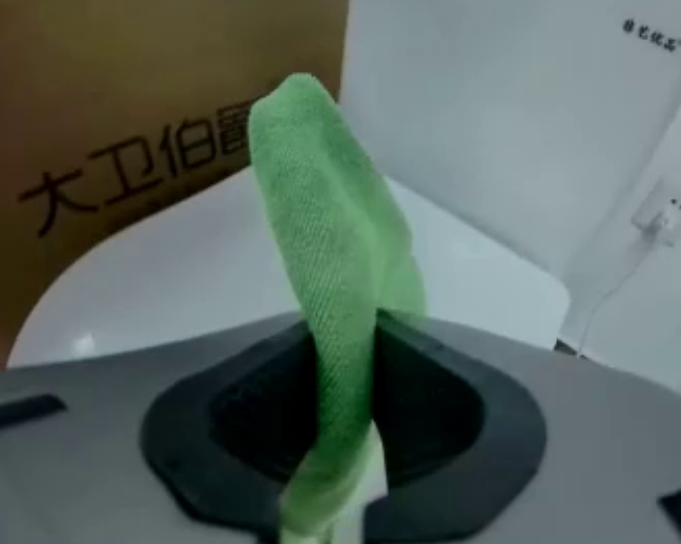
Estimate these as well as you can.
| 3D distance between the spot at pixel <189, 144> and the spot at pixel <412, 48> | 299 mm. |
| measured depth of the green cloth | 101 mm. |
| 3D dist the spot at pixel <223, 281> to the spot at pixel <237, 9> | 308 mm. |
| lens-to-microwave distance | Not visible. |
